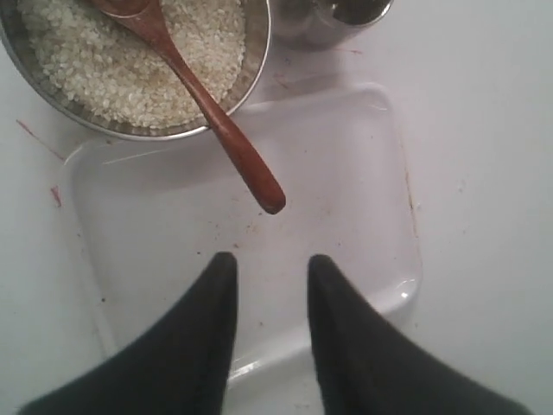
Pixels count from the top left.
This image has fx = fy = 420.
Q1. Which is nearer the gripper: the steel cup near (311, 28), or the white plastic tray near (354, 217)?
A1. The steel cup.

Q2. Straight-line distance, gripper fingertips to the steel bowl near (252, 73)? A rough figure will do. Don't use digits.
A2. Seventeen centimetres.

